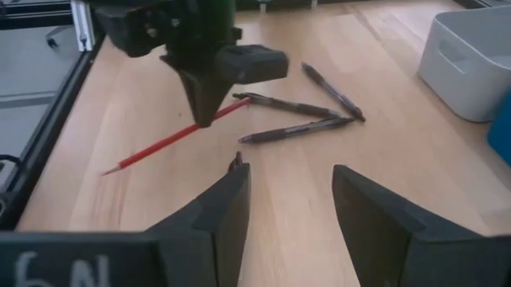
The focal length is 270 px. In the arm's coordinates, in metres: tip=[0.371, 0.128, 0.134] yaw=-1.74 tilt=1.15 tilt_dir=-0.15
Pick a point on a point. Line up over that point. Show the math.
Point: at (108, 173)
Going straight down, the gripper lands: below the picture
Error right in the picture ~ -0.189 m
Error up in the picture ~ 0.110 m
Picture right, in the arm's axes = (cos(yaw), sin(yaw)) = (cos(-1.74), sin(-1.74)) = (-0.168, -0.986)
Picture up, in the arm's axes = (-sin(yaw), cos(yaw)) = (0.986, -0.168)
Move = error right * picture right + error up * picture up = -0.189 * (-0.168, -0.986) + 0.110 * (0.986, -0.168) = (0.140, 0.168) m
Goal = tip + move = (0.371, 0.128) + (0.140, 0.168) = (0.511, 0.296) m
Distance to move = sqrt(0.140**2 + 0.168**2) = 0.219 m
Lined up before the move (within 0.02 m)? 0.219 >= 0.02, so no
